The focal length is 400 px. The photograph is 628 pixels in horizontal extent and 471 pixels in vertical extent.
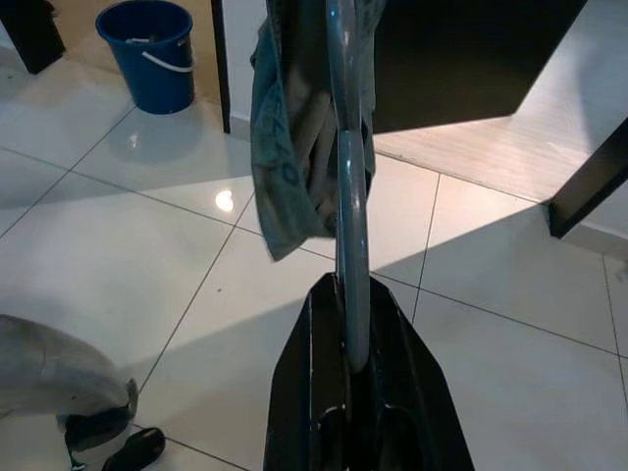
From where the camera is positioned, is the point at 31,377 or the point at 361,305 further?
the point at 31,377

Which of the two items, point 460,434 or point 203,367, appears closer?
point 460,434

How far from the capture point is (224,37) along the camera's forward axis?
1111mm

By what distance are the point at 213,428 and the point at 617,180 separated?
1.190m

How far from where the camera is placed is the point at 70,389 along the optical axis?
46.0 cm

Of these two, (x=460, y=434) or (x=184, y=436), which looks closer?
(x=460, y=434)

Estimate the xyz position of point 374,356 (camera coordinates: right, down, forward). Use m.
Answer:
(0.011, 0.023, 0.070)

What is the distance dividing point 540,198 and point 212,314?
113.0 centimetres

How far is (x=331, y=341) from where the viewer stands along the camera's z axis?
73 mm

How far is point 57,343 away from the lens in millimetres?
443

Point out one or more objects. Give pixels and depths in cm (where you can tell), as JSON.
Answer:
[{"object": "cloth", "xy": [295, 147]}, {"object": "blue bucket", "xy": [157, 53], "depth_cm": 120.8}, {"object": "grey metal hanger", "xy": [350, 236]}]

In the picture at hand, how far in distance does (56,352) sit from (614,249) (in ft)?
4.539

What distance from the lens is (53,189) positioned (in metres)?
1.157

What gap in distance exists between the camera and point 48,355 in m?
0.424

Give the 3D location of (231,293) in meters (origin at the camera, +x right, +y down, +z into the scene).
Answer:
(-0.216, 0.173, 1.024)

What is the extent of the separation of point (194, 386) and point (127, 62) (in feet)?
3.287

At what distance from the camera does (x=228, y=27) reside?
1.087 meters

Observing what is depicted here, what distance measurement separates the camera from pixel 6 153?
1.217 meters
